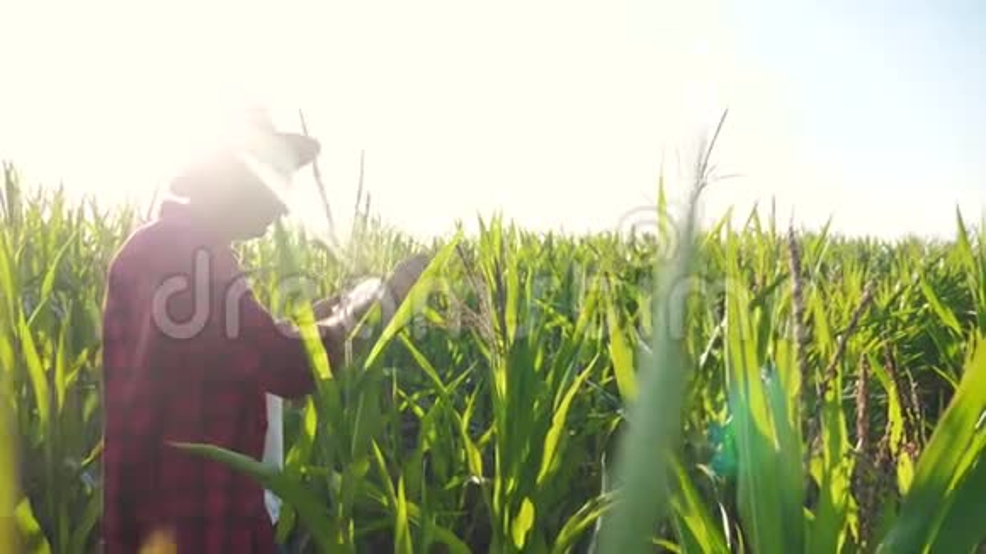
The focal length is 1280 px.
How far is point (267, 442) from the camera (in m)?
3.688
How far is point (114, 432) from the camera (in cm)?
347.8
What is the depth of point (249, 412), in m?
3.586
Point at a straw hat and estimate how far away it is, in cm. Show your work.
Pixel: (254, 153)
Edge pixels: (175, 179), (318, 143)
Size in the image = √((318 - 175)² + (179 - 143)²) = 147 px
Real size ≈ 32.0 cm
Distance = focal length × real size / size in the image = 1280 × 32.0 / 147 = 278.6 cm
